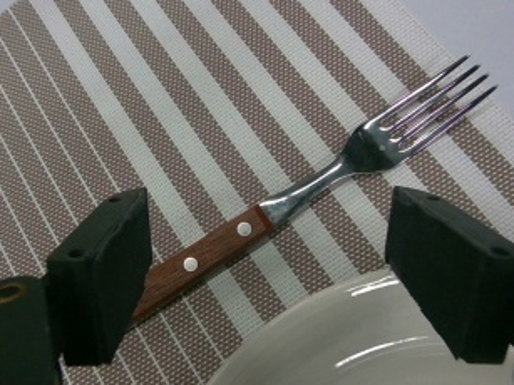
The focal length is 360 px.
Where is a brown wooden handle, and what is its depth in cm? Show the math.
Position in the image: (226, 241)
Edge pixels: (185, 250), (203, 276)
Size in pixels = sqrt((203 - 185)^2 + (276 - 250)^2) = 32 px
Real size ≈ 1.4 cm
Distance from the camera = focal length * real size / size in pixels = 360 * 1.4 / 32 = 15.7 cm
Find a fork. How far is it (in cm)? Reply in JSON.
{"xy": [397, 134], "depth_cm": 16.2}
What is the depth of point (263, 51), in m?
0.179
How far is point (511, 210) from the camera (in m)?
0.151
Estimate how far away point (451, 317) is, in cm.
7.2
